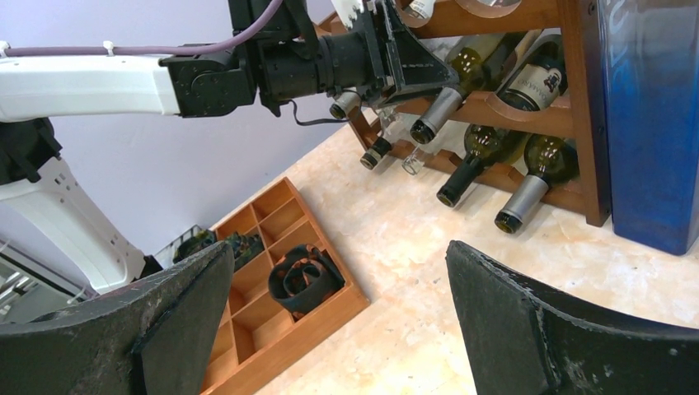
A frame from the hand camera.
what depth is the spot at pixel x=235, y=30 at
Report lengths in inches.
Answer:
12.9 inches
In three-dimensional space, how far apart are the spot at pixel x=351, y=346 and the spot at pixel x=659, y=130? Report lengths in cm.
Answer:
36.4 centimeters
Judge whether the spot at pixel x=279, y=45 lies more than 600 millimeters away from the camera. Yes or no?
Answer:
No
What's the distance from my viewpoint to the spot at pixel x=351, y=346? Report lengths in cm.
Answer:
43.1 centimeters
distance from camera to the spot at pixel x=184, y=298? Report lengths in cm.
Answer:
10.2 centimeters
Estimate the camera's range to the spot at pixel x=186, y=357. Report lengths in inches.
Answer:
4.1 inches
